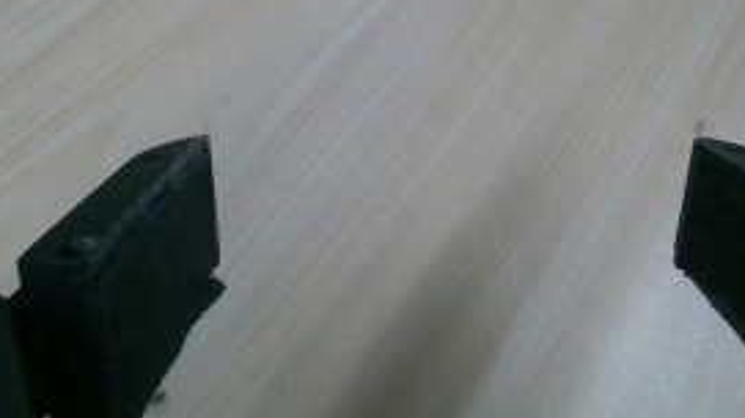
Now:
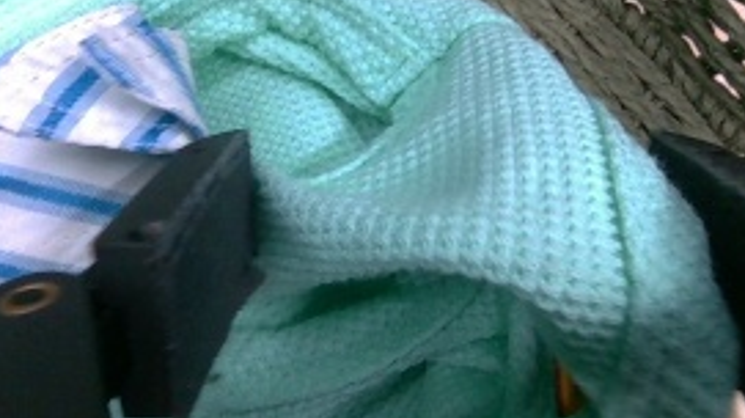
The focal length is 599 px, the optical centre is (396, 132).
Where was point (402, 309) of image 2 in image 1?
out of view
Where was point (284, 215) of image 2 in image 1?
moved
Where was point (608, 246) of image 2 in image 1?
out of view
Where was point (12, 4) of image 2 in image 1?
out of view
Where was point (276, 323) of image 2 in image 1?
moved
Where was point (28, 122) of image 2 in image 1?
out of view
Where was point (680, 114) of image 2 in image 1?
out of view
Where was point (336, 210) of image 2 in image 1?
out of view
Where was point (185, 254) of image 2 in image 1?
on the gripper
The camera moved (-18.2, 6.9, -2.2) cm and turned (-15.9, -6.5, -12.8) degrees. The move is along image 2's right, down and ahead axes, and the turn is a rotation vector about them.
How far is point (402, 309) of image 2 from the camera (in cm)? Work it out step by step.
Match in image 1: out of view, so can't triangulate
Estimated depth ≈ 10.3 cm
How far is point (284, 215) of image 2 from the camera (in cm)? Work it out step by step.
Match in image 1: it moved, so can't triangulate
Estimated depth ≈ 9.6 cm
